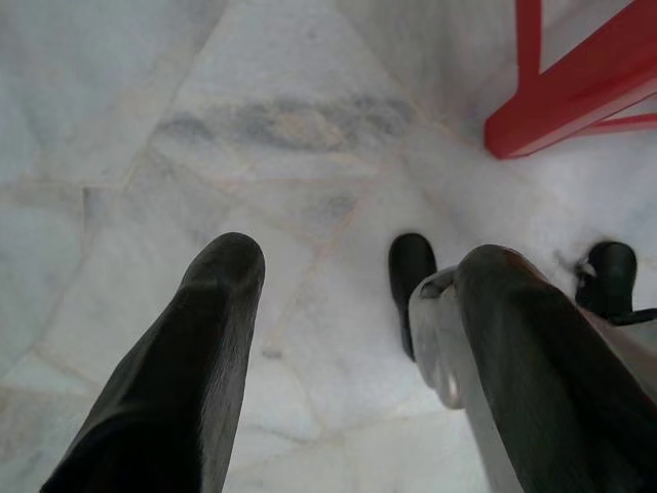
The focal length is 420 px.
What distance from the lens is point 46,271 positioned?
0.638 metres

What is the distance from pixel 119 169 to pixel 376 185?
1.269 feet

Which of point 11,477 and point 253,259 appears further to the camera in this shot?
point 11,477

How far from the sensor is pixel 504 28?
1.950ft

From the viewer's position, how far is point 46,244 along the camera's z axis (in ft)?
2.081

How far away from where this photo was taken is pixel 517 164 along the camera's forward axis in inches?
23.75

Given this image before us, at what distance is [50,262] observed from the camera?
2.088 feet

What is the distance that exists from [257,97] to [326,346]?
38.6 centimetres

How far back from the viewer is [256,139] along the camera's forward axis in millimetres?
611

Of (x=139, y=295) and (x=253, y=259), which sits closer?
(x=253, y=259)

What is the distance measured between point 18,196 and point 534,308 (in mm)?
761

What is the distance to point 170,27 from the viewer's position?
0.601m

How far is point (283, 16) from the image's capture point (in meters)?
0.597

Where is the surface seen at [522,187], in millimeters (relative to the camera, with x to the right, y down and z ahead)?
(281, -86, 604)

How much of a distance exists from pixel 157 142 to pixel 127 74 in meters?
0.108

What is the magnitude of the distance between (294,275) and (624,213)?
501 millimetres

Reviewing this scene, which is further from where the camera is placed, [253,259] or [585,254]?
[585,254]

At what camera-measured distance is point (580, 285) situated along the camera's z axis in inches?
24.39

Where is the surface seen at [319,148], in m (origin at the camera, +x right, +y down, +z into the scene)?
(-0.016, -0.143, 0.609)

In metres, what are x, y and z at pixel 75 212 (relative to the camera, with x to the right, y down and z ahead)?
(-0.390, -0.052, 0.630)

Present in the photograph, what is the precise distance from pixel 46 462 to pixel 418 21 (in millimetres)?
895
